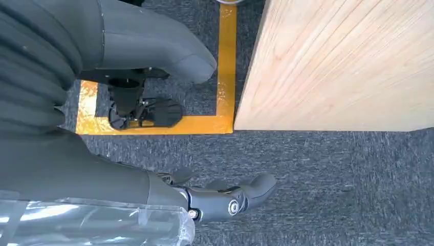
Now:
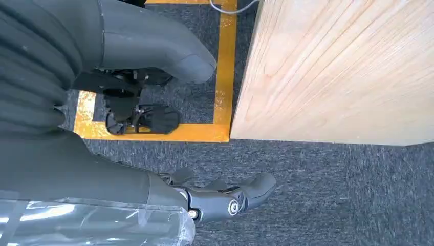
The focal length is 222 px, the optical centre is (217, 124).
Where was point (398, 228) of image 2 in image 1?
[404, 213]
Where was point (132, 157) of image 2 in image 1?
[136, 151]
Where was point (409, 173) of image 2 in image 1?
[414, 158]
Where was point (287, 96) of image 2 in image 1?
[295, 80]
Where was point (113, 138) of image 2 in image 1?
[117, 132]
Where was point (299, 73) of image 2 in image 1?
[309, 53]
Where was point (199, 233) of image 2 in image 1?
[206, 224]
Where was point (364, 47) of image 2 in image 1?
[377, 22]
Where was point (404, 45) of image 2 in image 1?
[419, 18]
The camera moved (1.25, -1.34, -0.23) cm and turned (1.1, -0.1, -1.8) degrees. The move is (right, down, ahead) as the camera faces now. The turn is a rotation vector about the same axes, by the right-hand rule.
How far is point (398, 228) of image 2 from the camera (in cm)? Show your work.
Match in image 1: (404, 213)
Lens distortion: small
Without the rotation = (404, 213) rotated by (-1.1, 0.1, 1.8) degrees = (403, 224)
Parallax in x = 403 - 398 = 5 px, too small to triangulate
Depth ≈ 68.8 cm
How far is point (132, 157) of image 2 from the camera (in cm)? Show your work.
Match in image 1: (136, 151)
Lens distortion: small
Without the rotation = (136, 151) rotated by (-1.1, 0.1, 1.8) degrees = (135, 153)
Parallax in y = 153 - 157 = -4 px, too small to triangulate
Depth ≈ 75.6 cm
